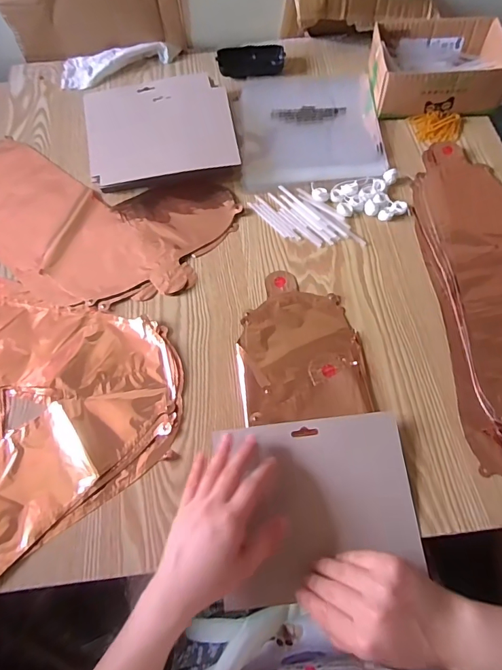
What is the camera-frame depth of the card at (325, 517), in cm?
40.9
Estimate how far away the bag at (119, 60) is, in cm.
67.9
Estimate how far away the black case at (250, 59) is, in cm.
66.9
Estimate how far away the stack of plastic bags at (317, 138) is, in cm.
62.1
